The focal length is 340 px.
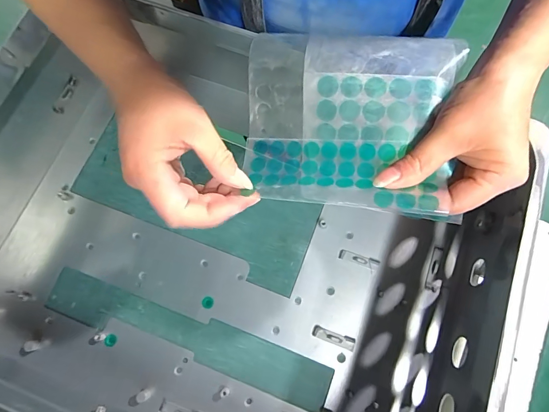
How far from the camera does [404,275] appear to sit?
13.60 inches

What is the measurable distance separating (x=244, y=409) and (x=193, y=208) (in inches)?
8.52

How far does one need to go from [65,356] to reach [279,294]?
0.21 metres

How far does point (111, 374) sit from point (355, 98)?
0.33 meters

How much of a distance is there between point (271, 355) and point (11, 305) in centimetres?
27.2

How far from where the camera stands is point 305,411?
32.1cm

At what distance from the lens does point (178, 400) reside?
33.0 centimetres

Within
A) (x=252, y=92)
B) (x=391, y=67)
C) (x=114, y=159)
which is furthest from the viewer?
(x=114, y=159)

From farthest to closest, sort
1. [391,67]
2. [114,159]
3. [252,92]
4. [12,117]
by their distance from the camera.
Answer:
1. [114,159]
2. [12,117]
3. [252,92]
4. [391,67]

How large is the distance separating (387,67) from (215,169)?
0.438ft

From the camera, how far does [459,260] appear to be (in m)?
0.34

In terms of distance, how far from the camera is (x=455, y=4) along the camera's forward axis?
38.8cm

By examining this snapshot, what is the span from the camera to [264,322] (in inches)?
13.65

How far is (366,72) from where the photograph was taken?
22.6 cm

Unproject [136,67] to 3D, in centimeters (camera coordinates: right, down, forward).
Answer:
(-8.5, -8.6, 21.5)

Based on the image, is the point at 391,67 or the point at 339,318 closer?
the point at 391,67

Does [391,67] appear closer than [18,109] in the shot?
Yes

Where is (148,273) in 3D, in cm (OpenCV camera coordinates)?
(-12.9, 6.8, 36.1)

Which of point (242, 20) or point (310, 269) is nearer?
point (310, 269)

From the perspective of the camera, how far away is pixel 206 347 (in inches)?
13.44

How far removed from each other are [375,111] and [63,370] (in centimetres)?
36.6

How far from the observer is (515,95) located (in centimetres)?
19.0

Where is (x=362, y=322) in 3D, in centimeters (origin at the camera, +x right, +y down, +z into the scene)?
(8.6, 11.3, 33.5)
